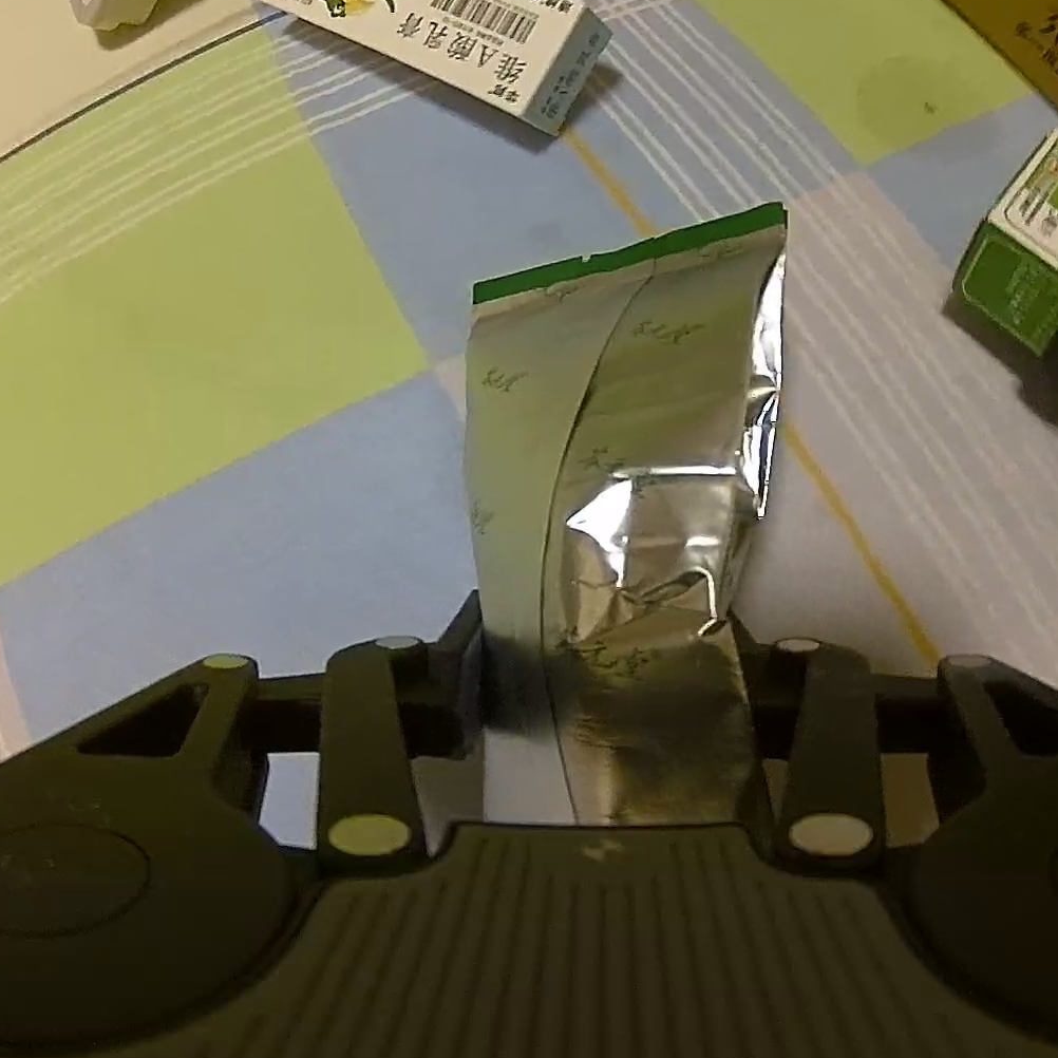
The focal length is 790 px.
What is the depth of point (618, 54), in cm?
24.8
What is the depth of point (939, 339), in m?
0.209
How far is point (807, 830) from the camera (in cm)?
6.1
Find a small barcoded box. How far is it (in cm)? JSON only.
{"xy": [472, 26], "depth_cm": 21.0}
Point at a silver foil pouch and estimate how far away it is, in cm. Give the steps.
Location: (625, 379)
Opposite edges: (471, 508), (762, 517)
Apparent span = √((762 - 471)² + (517 - 508)²) = 291 px
True span ≈ 4.9 cm
Distance from the camera = focal length · true span / apparent span = 790 · 4.9 / 291 = 13.3 cm
